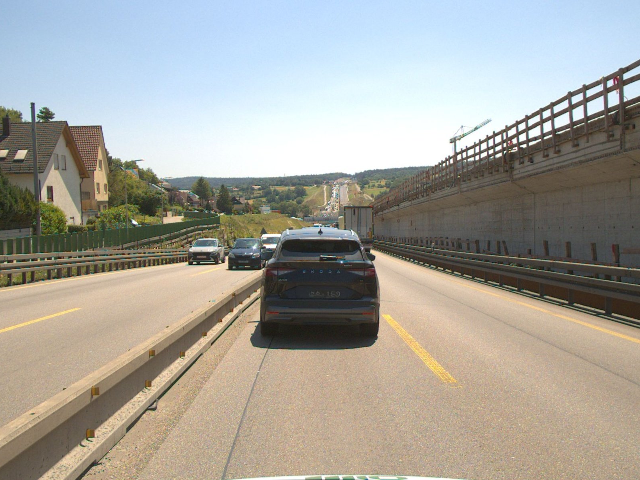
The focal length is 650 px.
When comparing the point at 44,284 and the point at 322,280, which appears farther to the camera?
the point at 44,284

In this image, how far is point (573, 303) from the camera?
1514cm

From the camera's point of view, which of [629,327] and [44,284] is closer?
[629,327]

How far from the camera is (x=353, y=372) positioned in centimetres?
729

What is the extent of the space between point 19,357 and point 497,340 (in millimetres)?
6554

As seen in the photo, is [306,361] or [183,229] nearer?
[306,361]

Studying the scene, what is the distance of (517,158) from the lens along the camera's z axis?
88.1 ft

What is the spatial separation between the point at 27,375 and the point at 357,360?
12.4 feet

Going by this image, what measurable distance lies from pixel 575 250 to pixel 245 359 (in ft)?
62.8

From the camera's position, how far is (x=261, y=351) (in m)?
8.69

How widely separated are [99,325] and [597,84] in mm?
15695

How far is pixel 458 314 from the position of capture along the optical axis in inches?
511

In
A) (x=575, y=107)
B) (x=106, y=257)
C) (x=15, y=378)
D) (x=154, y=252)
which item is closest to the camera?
(x=15, y=378)

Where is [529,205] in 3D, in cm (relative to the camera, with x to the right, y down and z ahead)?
(942, -147, 2892)

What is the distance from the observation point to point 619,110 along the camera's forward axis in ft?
59.2

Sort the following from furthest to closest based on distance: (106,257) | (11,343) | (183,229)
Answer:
1. (183,229)
2. (106,257)
3. (11,343)

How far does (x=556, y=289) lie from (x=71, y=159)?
54.0 metres

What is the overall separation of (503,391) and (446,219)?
41.8 m

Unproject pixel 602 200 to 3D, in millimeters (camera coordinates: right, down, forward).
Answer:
(9549, -1266, 21802)

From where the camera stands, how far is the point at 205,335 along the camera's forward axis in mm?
8580

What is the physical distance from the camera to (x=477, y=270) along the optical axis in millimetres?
27912

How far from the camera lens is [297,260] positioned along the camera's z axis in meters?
8.94

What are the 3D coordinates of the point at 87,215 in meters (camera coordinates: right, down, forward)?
(-24.07, -2.47, 67.06)
